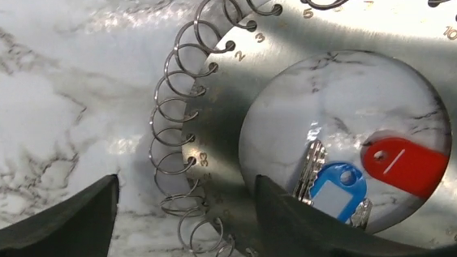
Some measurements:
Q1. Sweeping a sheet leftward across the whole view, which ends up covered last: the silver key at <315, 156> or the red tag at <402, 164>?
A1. the silver key

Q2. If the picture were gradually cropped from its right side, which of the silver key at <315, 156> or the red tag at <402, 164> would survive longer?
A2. the silver key

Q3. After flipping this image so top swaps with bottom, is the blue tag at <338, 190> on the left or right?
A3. right

